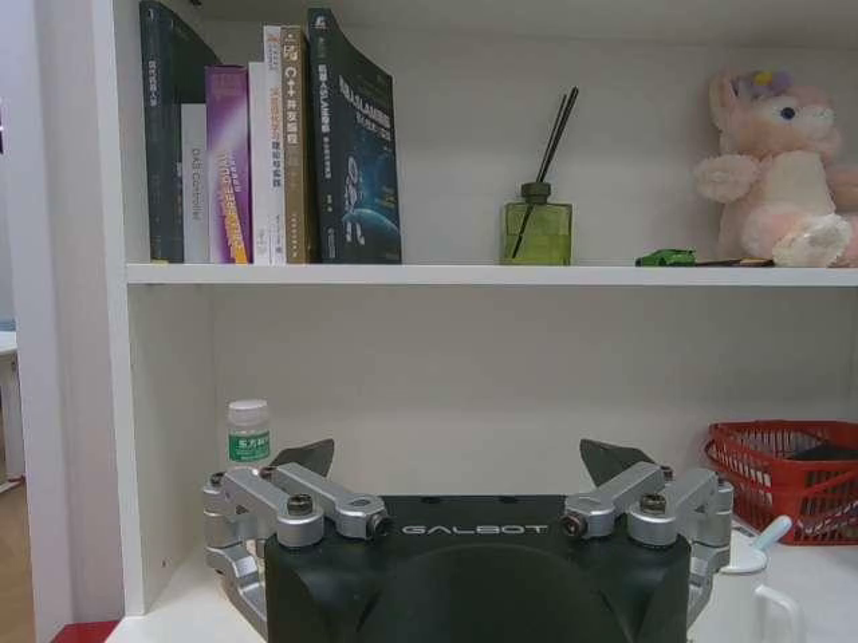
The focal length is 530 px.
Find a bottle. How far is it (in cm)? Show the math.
Location: (251, 429)
Edge pixels: (229, 432), (268, 432)
Size in pixels = 268 - 229 = 39 px
Actual size ≈ 4.0 cm
Depth = focal length · actual size / size in pixels = 530 · 4.0 / 39 = 54.4 cm
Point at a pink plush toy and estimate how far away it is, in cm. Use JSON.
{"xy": [787, 201], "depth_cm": 65.1}
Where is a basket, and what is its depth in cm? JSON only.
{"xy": [814, 492], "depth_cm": 62.7}
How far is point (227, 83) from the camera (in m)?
0.54
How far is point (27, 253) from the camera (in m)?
0.70
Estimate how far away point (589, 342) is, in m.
0.78
